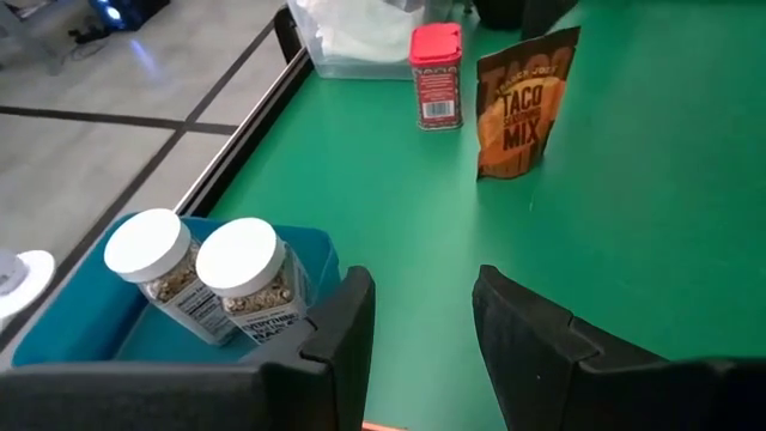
[request] Quick check: is the paprika tin at (437,46) within 15 centimeters of the fingertips on the gripper, as the crow flies? Yes or no?
[reply] No
[request] So the gripper's too far from the orange-brown sachet — which way should it move in the image, up or down?
[reply] Up
[request] Are the parallel jaws to the right of the orange-brown sachet? Yes or no?
[reply] No
